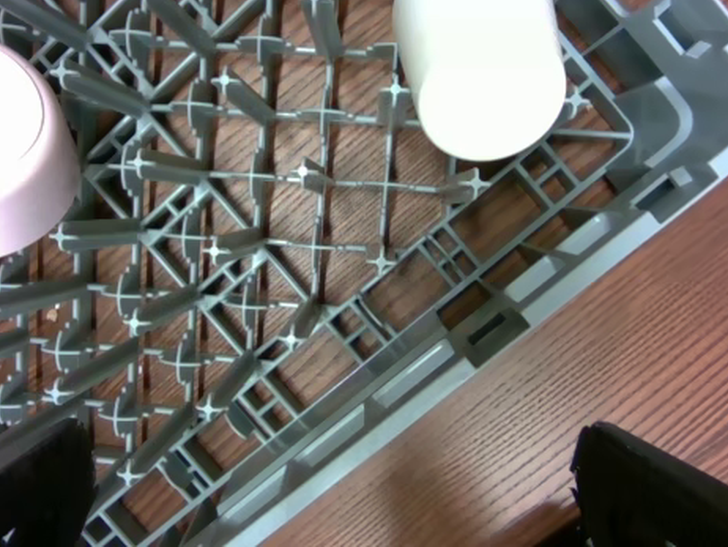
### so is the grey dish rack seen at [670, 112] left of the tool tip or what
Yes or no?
No

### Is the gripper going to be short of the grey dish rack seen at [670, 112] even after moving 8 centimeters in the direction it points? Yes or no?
Yes

